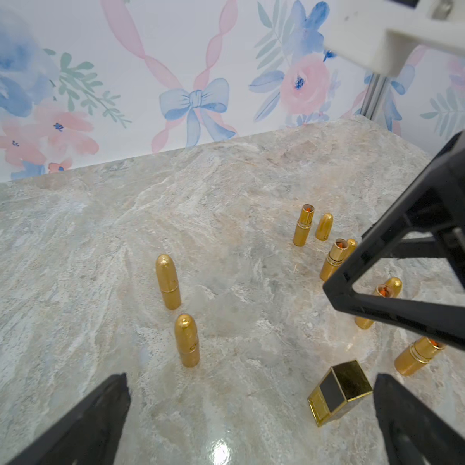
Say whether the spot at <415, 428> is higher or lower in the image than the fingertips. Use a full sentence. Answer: In the image, the spot at <415, 428> appears lower than the fingertips.
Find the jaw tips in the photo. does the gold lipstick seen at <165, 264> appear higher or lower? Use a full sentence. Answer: In the photo, the gold lipstick seen at <165, 264> appears higher than the jaw tips.
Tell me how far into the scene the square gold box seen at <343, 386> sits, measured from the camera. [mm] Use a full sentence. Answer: The distance between the camera and the square gold box seen at <343, 386> comes out to 182 millimetres.
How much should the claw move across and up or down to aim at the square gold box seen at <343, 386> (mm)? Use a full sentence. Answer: Aligning the claw with the square gold box seen at <343, 386> in the gripper's frame takes 64 millimetres right and 82 millimetres down.
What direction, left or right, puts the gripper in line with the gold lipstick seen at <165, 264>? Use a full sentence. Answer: To grasp the gold lipstick seen at <165, 264>, the jaws have to slide left.
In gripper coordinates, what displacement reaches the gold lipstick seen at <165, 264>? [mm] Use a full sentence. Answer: In gripper coordinates, the offset from the fingertips to the gold lipstick seen at <165, 264> is 82 millimetres left, 46 millimetres down and 147 millimetres forward.
